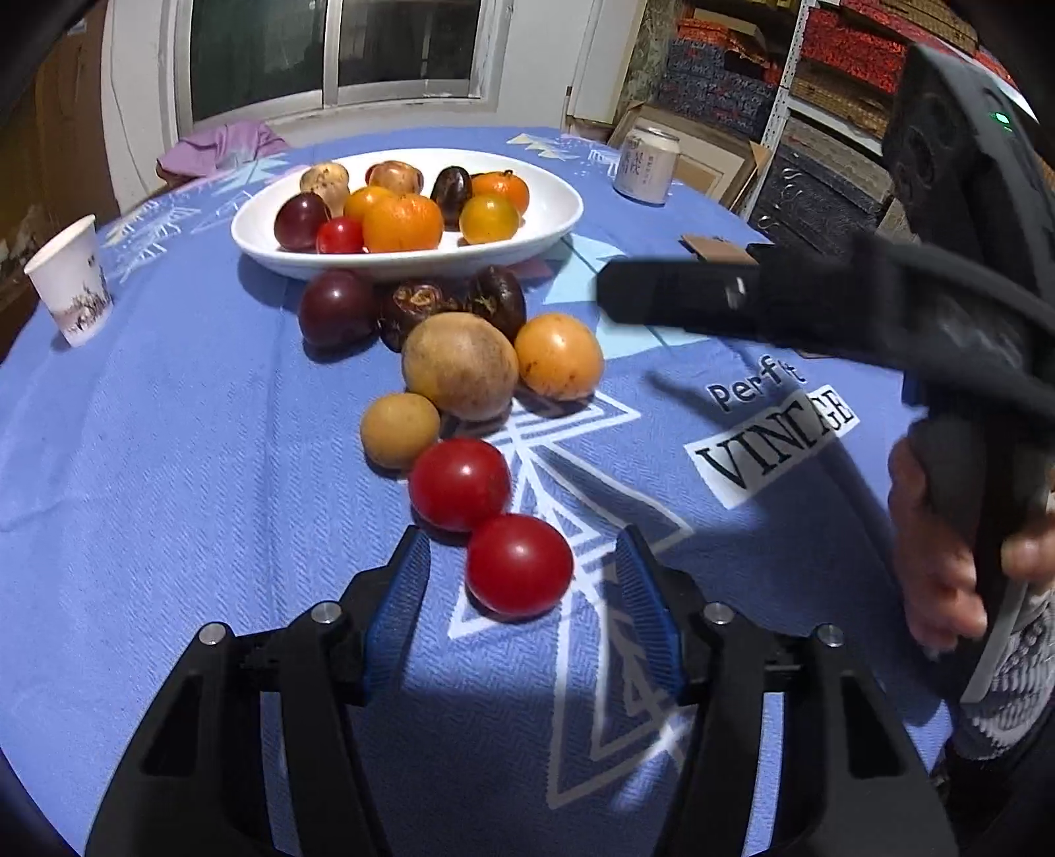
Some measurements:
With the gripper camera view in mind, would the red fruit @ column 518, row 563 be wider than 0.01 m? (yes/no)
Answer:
yes
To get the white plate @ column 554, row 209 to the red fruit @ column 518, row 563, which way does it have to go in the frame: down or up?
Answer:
down
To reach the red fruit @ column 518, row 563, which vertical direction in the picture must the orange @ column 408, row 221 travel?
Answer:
down
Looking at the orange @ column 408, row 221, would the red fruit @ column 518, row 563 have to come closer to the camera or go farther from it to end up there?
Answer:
farther
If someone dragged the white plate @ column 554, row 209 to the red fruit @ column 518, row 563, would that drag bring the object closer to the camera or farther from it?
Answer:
closer
